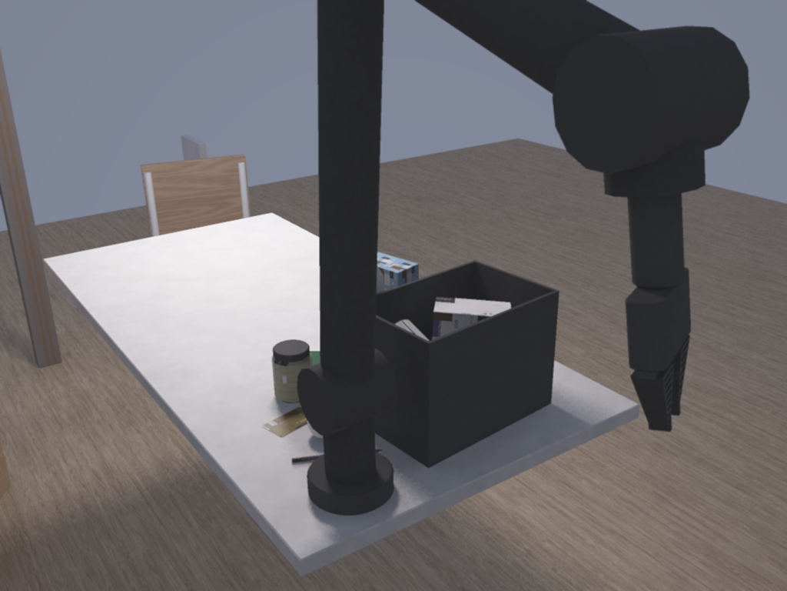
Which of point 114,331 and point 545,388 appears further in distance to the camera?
point 114,331

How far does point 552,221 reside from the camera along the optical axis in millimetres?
5216

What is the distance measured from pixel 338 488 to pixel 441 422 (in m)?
0.20

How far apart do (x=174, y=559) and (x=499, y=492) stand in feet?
3.37

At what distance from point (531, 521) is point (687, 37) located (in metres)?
2.10

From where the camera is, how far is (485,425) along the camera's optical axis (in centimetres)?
134.3

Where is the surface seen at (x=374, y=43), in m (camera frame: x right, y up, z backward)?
(-0.021, 0.287, -0.920)

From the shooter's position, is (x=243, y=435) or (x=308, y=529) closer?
(x=308, y=529)

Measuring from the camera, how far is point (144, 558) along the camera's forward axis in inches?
92.76

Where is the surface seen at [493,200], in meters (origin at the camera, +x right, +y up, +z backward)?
(0.700, 0.667, -5.667)

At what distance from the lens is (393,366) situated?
4.193 ft

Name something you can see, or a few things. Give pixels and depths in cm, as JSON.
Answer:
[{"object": "jar", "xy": [289, 368], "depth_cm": 143.3}]

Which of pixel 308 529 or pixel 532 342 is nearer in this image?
pixel 308 529

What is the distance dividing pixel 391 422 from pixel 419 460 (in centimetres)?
7.9

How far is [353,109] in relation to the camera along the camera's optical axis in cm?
94.0

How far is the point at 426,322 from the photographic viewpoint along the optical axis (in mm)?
1464

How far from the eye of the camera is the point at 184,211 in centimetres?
333.9

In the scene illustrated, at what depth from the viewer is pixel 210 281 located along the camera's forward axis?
202.1 cm
